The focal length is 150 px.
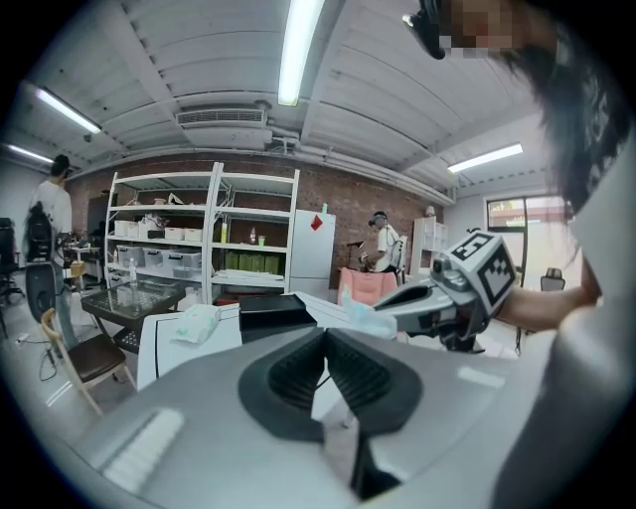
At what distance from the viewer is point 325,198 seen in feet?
8.301

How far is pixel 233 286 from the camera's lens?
2165 mm

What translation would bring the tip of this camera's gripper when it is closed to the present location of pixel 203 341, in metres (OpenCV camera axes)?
(-0.350, 0.202, 0.228)

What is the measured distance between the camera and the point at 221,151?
6.195 feet

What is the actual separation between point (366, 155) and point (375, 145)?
0.329 m

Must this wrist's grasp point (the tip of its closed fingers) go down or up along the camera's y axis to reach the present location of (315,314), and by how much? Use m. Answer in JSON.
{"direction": "down", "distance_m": 0.229}

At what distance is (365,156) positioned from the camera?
2537 mm

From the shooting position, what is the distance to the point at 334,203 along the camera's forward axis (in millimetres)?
2576

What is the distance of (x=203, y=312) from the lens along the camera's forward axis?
400 millimetres

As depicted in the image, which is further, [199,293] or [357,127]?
[357,127]

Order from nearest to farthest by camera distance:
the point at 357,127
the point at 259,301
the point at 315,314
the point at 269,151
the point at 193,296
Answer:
the point at 259,301 < the point at 315,314 < the point at 193,296 < the point at 357,127 < the point at 269,151

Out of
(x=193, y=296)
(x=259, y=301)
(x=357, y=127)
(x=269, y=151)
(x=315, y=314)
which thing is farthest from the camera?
(x=269, y=151)

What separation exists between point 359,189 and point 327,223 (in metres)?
1.298

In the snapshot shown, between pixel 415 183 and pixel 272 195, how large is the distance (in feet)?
8.873

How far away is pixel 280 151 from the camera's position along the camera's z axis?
7.156 feet

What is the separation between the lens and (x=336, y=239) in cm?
262.5

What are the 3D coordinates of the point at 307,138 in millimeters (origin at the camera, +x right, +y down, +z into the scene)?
(-213, -1978, 2193)

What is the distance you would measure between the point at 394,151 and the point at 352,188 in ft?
3.387

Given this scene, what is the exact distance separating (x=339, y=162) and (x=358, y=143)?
504 mm

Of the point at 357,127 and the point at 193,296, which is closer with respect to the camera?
the point at 193,296

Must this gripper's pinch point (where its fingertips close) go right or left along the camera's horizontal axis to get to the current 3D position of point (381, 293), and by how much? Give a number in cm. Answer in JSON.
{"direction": "right", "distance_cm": 70.9}

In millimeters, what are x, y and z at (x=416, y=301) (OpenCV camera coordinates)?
(124, 61, 169)

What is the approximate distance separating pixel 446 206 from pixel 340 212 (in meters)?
3.221

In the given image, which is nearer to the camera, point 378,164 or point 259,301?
point 259,301

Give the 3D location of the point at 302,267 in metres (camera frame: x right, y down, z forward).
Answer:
(-0.220, 0.173, 1.880)

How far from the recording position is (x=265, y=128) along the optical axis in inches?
66.43

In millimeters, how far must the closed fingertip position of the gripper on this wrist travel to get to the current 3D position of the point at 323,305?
710
